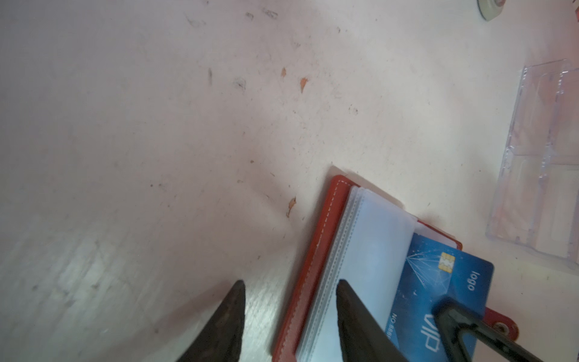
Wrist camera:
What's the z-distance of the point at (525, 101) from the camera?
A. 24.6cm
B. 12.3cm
A. 24.6cm
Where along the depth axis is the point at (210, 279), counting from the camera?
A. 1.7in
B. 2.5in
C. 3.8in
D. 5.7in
C. 3.8in
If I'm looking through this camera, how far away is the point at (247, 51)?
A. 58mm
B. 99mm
B. 99mm
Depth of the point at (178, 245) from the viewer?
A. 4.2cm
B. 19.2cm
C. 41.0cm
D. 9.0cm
D. 9.0cm
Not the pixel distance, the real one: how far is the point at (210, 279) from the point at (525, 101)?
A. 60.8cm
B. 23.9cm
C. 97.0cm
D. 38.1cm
D. 38.1cm
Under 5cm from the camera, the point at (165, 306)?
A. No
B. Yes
A. No
